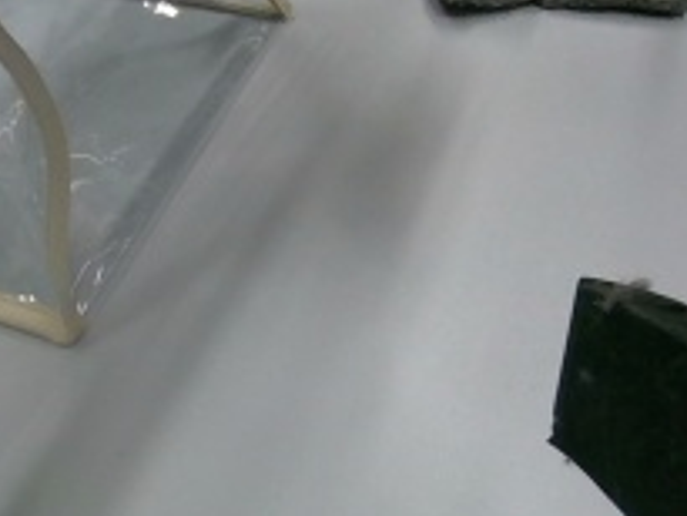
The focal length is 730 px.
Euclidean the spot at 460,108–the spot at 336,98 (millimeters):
59
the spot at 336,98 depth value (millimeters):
363
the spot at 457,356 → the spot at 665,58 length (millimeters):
232
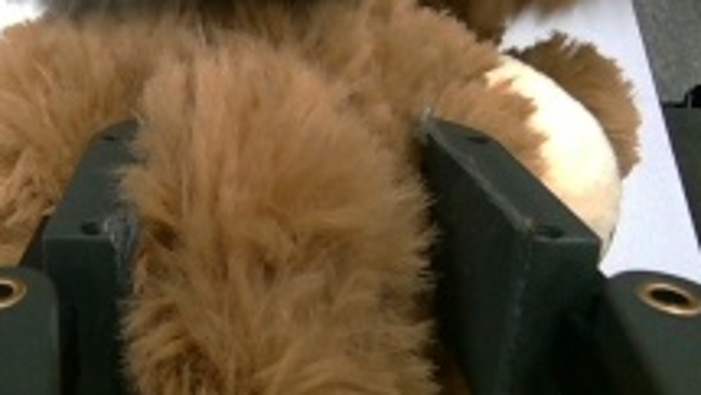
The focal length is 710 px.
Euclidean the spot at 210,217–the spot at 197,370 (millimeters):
16
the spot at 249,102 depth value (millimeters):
86
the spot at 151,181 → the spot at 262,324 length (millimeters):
21
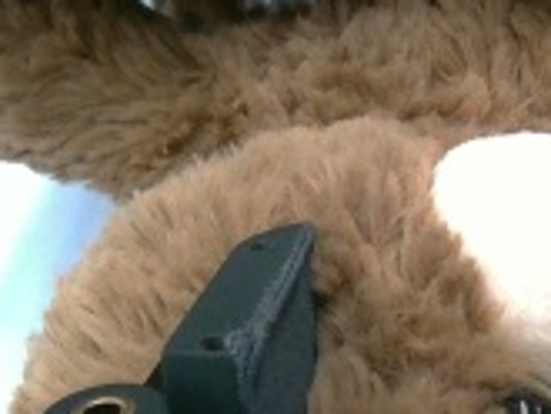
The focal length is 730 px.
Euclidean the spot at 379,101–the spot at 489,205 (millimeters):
60
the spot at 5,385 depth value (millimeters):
231
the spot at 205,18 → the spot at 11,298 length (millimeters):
127
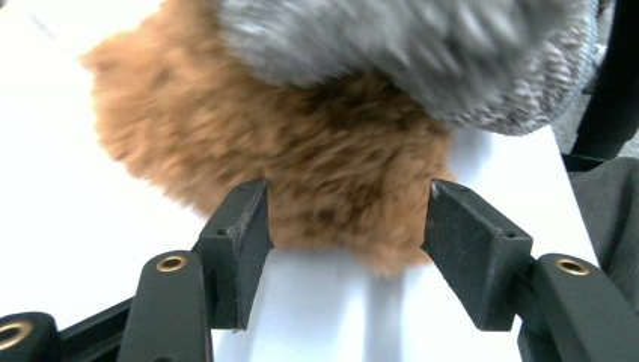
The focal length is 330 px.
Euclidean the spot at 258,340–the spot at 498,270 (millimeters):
117
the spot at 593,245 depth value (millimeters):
264
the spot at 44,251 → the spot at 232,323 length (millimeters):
177
